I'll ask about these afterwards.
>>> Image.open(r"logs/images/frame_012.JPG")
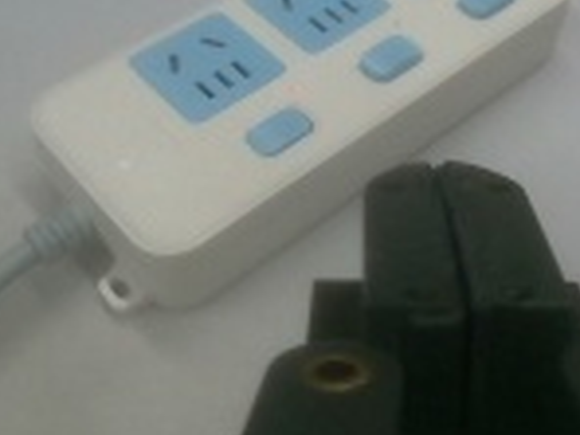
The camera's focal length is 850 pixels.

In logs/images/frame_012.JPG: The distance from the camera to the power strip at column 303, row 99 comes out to 24.0cm.
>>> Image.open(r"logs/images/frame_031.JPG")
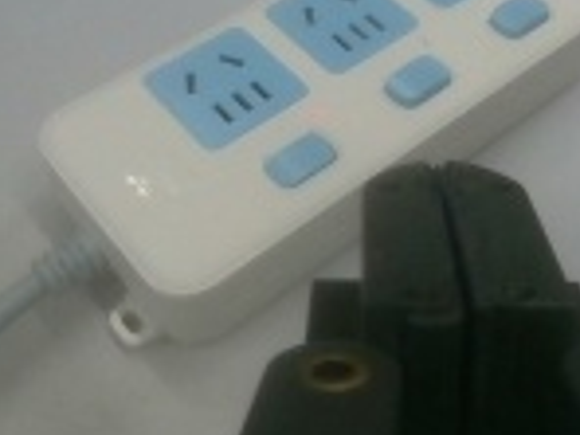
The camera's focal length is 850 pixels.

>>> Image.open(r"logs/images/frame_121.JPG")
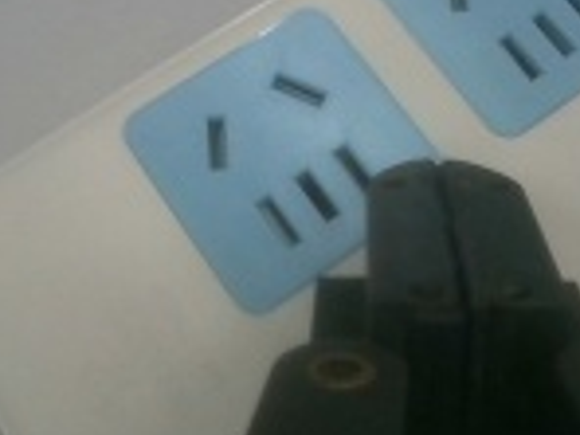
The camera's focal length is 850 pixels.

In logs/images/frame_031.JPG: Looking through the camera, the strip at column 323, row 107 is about 23.1cm away.
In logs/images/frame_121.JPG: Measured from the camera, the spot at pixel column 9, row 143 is 15.4cm away.
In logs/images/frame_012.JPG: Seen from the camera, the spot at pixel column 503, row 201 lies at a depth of 10.4cm.
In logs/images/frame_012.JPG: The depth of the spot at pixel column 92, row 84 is 24.5cm.
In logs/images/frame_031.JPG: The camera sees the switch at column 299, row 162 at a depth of 22.2cm.
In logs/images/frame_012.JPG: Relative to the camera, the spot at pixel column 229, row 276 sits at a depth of 23.4cm.
